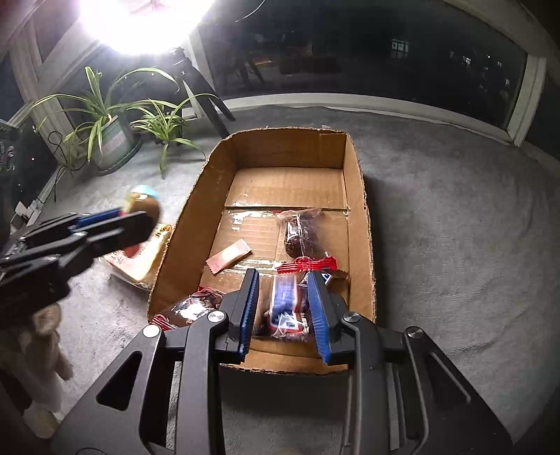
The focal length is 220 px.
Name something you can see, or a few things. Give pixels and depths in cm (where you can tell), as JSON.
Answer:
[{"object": "red wrapper", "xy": [308, 264], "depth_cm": 19.0}, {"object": "cardboard box", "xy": [356, 195], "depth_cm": 20.7}, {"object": "dark packet", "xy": [190, 309], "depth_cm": 14.5}, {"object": "chocolate bar", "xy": [285, 308]}, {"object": "pink wrapper", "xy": [229, 261], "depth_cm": 22.4}, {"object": "grey carpet", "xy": [455, 245], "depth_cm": 20.3}]

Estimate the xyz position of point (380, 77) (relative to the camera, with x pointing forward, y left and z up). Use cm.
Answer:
(35.8, -21.9, 31.8)

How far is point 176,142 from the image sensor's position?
408mm

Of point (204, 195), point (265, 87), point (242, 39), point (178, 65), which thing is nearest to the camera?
point (204, 195)

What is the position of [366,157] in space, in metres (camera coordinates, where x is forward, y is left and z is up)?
(0.308, -0.133, 0.100)

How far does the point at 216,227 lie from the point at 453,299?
0.290 m

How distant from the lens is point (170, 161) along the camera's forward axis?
368mm

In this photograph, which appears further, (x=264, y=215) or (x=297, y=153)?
(x=297, y=153)

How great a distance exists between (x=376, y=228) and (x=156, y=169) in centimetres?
39.4

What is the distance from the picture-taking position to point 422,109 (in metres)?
0.376

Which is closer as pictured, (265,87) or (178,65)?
(178,65)

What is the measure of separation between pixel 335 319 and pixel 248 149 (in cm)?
26.2

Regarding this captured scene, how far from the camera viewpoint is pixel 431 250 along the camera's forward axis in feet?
0.676

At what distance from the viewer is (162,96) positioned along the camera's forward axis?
13.66 inches

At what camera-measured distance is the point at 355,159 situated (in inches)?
8.47

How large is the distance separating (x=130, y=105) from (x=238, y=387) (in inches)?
19.79

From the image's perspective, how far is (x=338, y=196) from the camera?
25.9cm

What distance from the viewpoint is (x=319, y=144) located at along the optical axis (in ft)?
0.870
